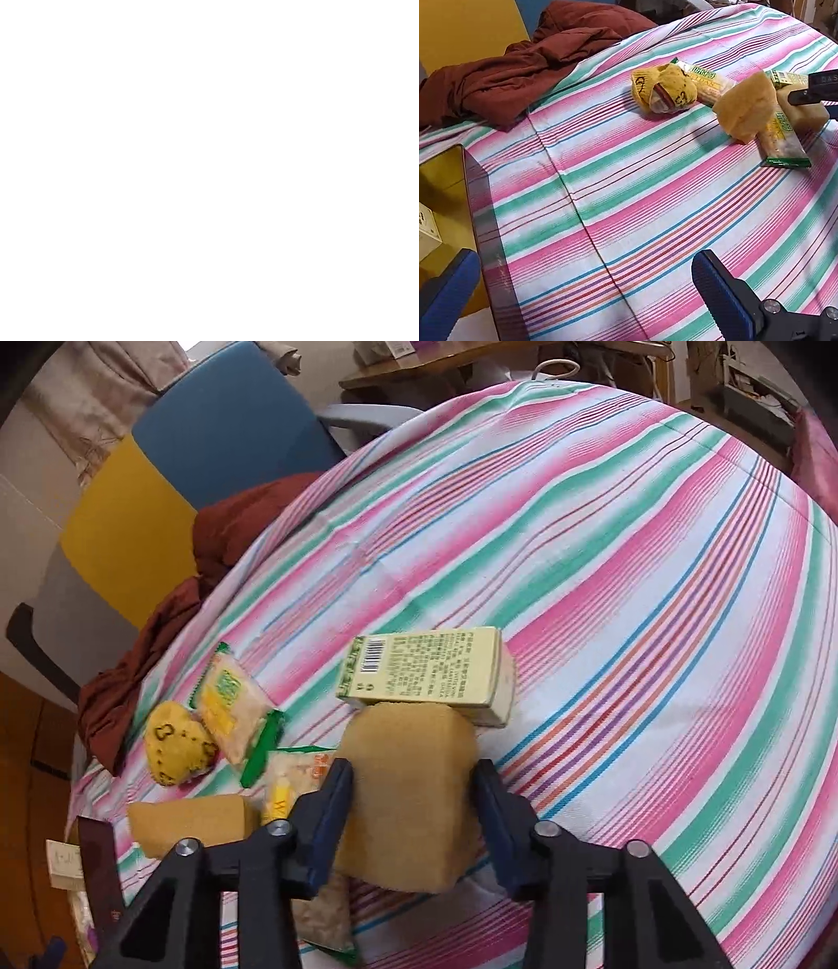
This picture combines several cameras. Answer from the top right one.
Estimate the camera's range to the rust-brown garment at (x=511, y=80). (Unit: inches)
About 12.1in from the camera.
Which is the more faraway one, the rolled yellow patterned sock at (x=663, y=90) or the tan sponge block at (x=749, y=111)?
My answer is the rolled yellow patterned sock.
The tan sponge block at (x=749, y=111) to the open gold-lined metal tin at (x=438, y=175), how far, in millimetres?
I get 341mm.
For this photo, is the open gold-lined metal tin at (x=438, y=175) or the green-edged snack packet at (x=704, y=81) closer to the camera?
The open gold-lined metal tin is closer to the camera.
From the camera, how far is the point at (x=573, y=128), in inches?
About 11.5in.
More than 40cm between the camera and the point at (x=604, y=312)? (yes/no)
no
